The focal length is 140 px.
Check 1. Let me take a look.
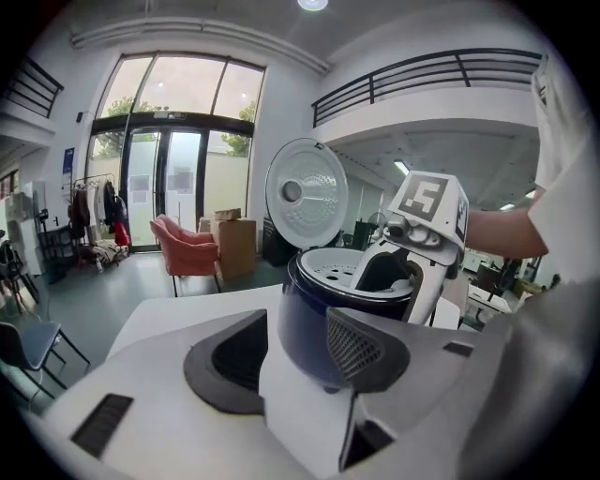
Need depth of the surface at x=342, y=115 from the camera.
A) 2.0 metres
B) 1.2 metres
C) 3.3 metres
A

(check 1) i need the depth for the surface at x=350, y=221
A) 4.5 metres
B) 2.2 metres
A

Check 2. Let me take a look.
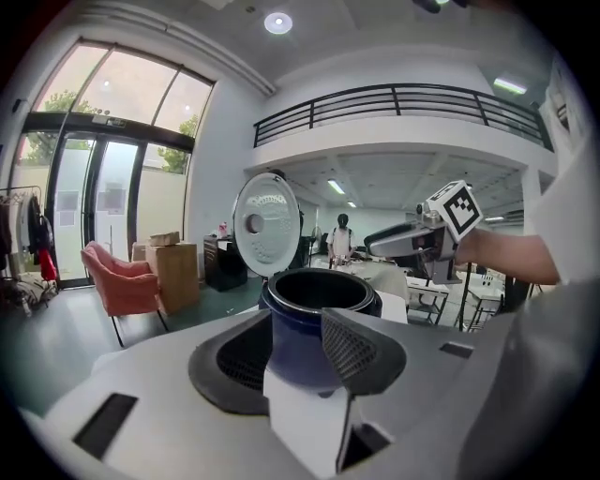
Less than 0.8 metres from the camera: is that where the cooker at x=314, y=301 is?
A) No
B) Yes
B

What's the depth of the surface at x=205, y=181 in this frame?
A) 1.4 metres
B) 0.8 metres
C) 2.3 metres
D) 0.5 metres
C

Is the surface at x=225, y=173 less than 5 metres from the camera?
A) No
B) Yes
B

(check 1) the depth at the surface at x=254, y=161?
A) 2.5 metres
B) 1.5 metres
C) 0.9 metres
A

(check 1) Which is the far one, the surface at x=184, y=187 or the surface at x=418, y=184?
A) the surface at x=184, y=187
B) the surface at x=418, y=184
A

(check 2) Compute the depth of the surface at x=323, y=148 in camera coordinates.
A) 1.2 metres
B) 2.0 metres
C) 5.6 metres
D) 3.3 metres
B

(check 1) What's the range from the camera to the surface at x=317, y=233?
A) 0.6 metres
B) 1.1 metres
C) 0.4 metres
C

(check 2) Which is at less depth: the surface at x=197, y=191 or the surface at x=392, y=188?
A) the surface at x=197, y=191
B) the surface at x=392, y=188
A

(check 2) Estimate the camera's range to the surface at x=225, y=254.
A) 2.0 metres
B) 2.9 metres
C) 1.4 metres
A

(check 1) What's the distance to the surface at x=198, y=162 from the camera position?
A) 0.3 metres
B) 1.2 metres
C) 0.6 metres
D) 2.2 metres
D

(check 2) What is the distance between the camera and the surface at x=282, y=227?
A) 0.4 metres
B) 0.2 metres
A

